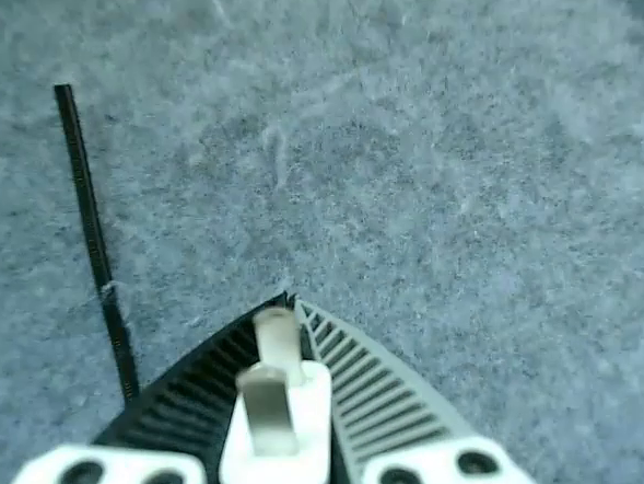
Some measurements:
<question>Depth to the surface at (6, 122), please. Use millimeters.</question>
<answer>The surface at (6, 122) lies at roughly 168 mm from the camera.</answer>
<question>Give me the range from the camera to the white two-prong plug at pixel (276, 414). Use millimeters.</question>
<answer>The camera's distance to the white two-prong plug at pixel (276, 414) comes out to 77 mm.</answer>
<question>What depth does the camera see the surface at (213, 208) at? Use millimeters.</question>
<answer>The surface at (213, 208) is at a depth of 166 mm.</answer>
